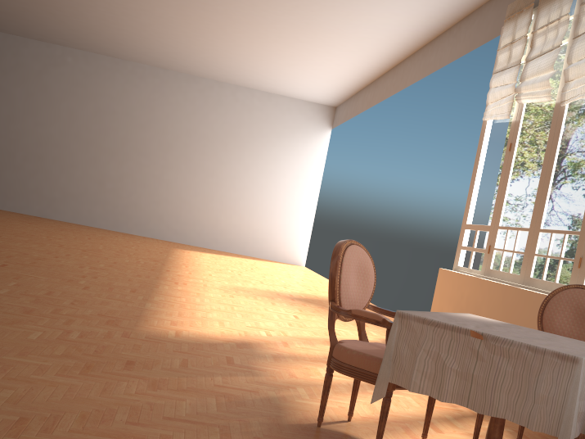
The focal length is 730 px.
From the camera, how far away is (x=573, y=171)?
18.7 ft

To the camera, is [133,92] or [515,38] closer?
[515,38]

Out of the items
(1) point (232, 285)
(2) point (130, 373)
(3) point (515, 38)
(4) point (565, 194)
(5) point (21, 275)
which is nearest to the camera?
(2) point (130, 373)

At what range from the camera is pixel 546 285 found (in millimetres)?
5741

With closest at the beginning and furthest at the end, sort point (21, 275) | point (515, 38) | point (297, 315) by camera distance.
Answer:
point (21, 275), point (515, 38), point (297, 315)

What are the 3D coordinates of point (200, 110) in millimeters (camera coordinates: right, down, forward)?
(-2195, -2609, 17563)

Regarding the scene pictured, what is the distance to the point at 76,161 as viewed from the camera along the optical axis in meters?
17.2

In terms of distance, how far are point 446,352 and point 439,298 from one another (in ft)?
15.8

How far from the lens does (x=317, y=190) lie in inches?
708

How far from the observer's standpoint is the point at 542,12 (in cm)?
682

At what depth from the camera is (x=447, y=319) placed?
3.06 m

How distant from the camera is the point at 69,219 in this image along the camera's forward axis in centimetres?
1720

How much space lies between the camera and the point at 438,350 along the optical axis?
2904mm

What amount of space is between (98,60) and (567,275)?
1412 centimetres

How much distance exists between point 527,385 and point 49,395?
2028mm

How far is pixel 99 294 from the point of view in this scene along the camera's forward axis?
257 inches

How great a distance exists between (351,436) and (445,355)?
83cm

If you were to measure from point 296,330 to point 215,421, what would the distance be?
3.42 m

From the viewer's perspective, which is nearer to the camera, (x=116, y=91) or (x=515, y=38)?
(x=515, y=38)

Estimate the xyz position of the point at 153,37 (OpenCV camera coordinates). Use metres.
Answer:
(-2.69, -3.52, 14.28)

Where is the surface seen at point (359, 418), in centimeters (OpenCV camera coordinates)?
(36, 106, 382)

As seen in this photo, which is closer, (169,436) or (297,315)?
(169,436)

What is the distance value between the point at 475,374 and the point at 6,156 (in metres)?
16.1
